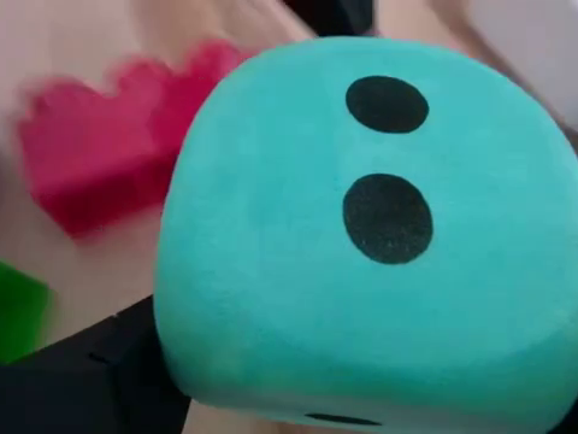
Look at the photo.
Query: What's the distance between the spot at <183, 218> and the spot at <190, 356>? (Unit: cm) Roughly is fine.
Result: around 2 cm
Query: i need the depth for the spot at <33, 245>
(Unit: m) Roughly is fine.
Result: around 0.16 m
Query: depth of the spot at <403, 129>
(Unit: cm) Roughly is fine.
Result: around 7 cm
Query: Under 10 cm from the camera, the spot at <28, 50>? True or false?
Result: false
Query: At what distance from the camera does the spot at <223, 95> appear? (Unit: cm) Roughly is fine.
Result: around 8 cm
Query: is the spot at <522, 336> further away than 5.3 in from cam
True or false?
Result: false
